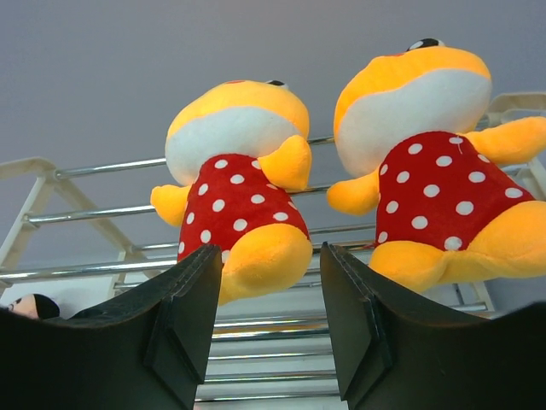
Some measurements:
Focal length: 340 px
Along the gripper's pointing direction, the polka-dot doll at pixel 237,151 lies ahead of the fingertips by 8.6 cm.
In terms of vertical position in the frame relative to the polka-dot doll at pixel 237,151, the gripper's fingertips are further down.
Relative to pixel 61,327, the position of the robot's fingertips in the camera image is higher.
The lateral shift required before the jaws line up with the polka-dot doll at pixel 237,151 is 1.9 cm to the left.
